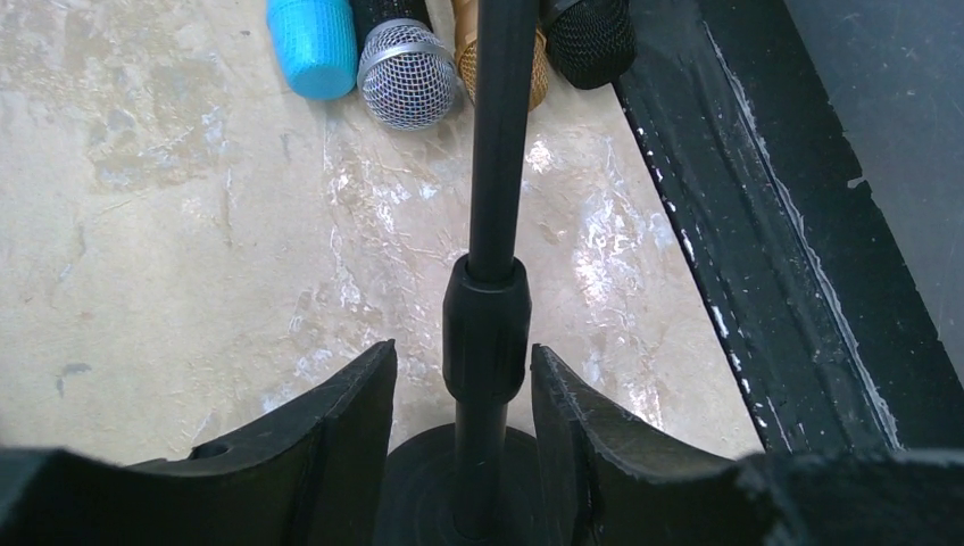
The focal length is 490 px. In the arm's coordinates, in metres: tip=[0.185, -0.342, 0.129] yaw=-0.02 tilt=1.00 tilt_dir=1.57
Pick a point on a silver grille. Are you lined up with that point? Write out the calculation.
Silver grille: at (406, 65)
Going straight down, the gripper lands at: (463, 357)
Gap right in the image ~ -0.034 m
Gap up in the image ~ 0.138 m
Image right, in the arm's axes = (cos(yaw), sin(yaw)) = (cos(-0.02), sin(-0.02)) = (1.000, -0.020)
Image up, in the arm's axes = (-sin(yaw), cos(yaw)) = (0.020, 1.000)
Move = gap right * image right + gap up * image up = -0.034 * (1.000, -0.020) + 0.138 * (0.020, 1.000) = (-0.031, 0.139) m
New position = tip + move = (0.185, -0.342) + (-0.031, 0.139) = (0.154, -0.203) m
Length of the move = sqrt((-0.031)**2 + 0.139**2) = 0.142 m
Lined up (within 0.02 m)? 0.142 >= 0.02, so no
